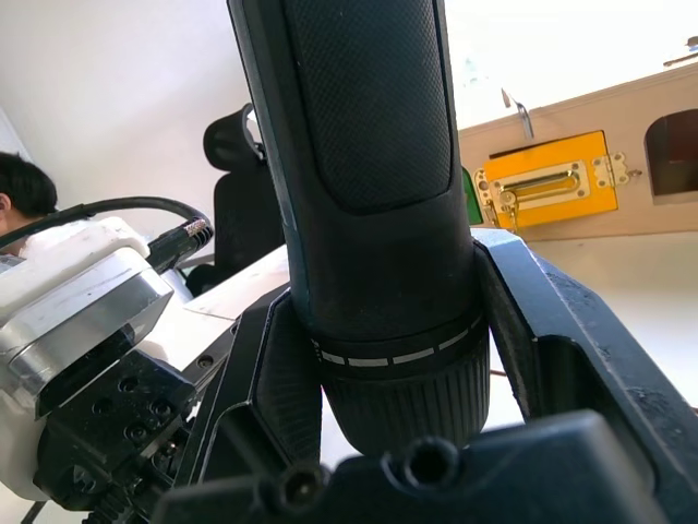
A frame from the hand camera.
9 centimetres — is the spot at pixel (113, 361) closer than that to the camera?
No.
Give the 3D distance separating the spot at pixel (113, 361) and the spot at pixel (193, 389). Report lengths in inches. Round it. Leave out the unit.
1
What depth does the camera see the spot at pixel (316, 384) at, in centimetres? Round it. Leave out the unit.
9
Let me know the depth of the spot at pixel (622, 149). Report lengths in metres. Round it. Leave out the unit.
0.25
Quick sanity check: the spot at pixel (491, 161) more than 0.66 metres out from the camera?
No.
